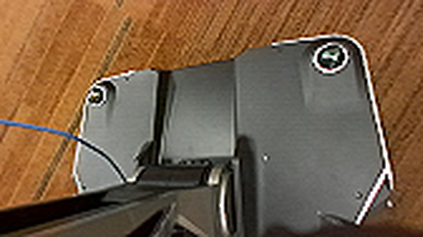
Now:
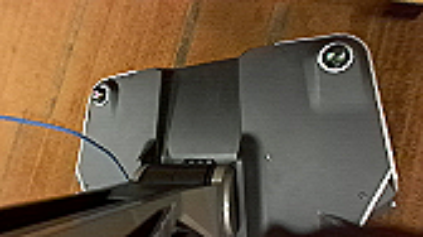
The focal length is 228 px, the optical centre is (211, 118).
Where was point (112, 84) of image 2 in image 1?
on the gripper
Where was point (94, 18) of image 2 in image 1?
out of view
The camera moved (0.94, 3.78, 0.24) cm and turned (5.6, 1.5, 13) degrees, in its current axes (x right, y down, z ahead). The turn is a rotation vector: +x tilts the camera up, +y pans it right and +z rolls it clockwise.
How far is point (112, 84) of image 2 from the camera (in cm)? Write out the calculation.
Match in image 1: it moves with the camera, so can't triangulate
Estimated depth ≈ 59.1 cm
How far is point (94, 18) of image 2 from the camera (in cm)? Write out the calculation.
Match in image 1: out of view, so can't triangulate
Estimated depth ≈ 103.5 cm
